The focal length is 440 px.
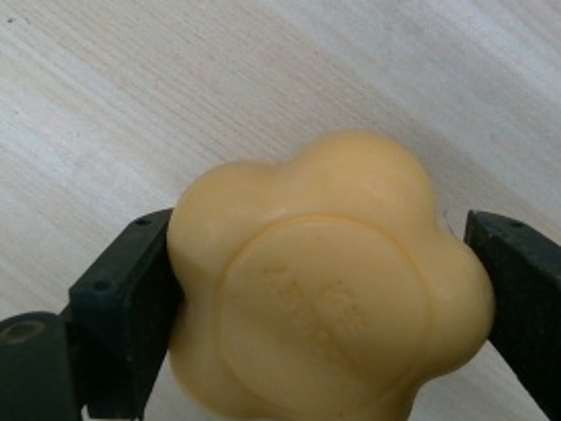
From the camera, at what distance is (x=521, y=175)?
0.133 meters

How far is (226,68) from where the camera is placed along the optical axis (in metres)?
0.133

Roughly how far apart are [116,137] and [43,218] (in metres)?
0.036

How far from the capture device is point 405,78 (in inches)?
5.14

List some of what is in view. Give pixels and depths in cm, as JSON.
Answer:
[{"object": "yellow flower-shaped soap bar", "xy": [326, 297], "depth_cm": 7.2}, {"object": "wooden table", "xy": [57, 90], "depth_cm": 13.6}]

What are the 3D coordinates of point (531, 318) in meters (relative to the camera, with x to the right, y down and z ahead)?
(0.043, 0.018, 0.074)

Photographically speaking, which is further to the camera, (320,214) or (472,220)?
(472,220)

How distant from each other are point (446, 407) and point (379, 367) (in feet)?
0.295

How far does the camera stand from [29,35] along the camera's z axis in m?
0.135

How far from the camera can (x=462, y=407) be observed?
144 millimetres

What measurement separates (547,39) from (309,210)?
0.339 ft

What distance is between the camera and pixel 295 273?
0.235 ft

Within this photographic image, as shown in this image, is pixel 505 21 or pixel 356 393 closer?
pixel 356 393

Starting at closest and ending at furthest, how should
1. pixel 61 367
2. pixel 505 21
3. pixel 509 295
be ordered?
pixel 61 367 < pixel 509 295 < pixel 505 21

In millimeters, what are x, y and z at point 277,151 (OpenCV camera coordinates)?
(-1, -18, 136)

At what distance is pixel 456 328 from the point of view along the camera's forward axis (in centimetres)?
7.4

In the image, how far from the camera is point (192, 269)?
0.078 metres

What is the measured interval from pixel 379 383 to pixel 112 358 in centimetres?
4.3
